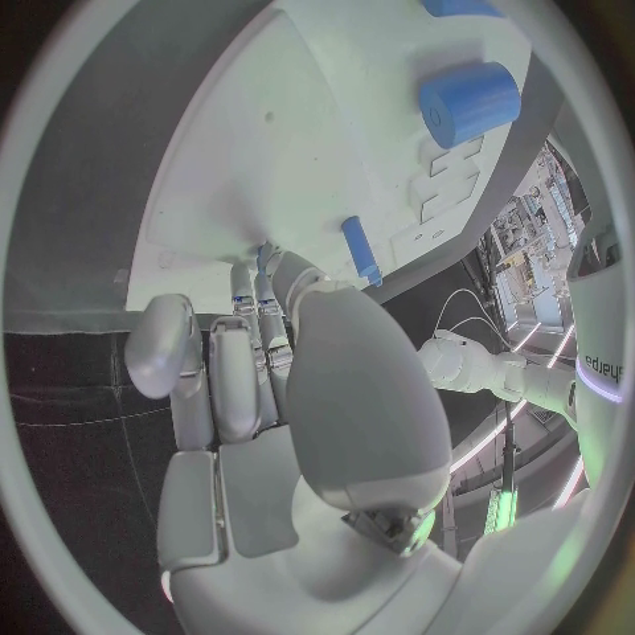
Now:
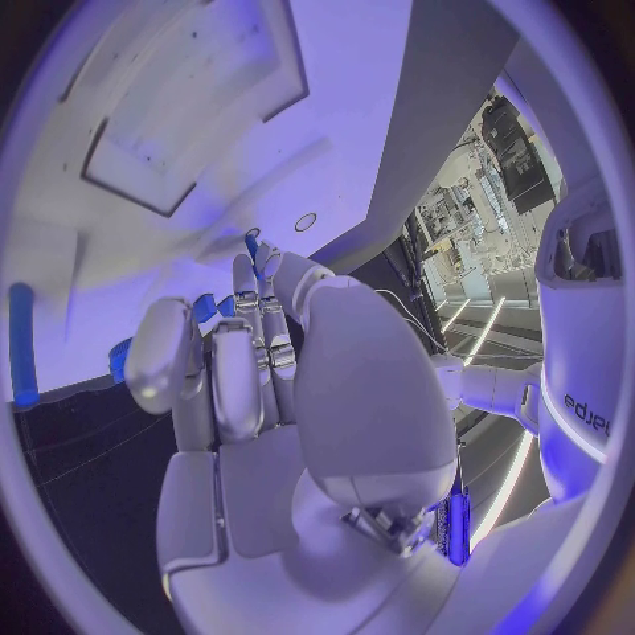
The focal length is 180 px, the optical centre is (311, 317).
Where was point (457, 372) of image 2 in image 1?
[518, 367]
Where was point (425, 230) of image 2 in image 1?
[498, 242]
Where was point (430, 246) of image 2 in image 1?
[503, 259]
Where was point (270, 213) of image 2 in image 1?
[429, 228]
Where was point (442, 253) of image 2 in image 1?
[515, 268]
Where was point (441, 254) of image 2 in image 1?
[513, 269]
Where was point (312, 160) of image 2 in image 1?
[452, 207]
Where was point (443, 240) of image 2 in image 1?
[516, 253]
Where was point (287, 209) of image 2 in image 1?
[434, 227]
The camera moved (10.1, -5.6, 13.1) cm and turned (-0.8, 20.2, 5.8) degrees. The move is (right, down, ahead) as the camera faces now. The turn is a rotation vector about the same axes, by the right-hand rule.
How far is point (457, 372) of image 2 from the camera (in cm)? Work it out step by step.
Same point in image 1: (518, 367)
Lens distortion: too large to triangulate
Estimated depth ~ 35.8 cm
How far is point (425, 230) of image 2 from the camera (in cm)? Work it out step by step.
Same point in image 1: (498, 242)
Lens distortion: too large to triangulate
Estimated depth ~ 293.4 cm
